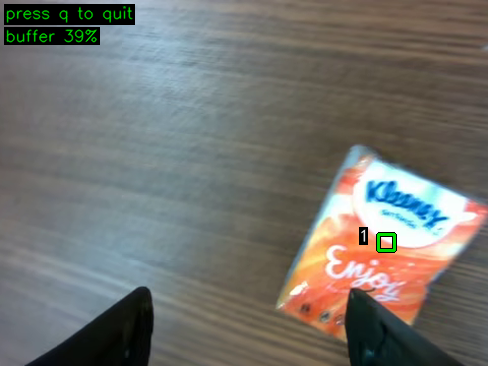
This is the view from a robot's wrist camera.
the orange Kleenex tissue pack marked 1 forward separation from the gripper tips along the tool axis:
0.027 m.
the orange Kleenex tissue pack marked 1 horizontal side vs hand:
Right.
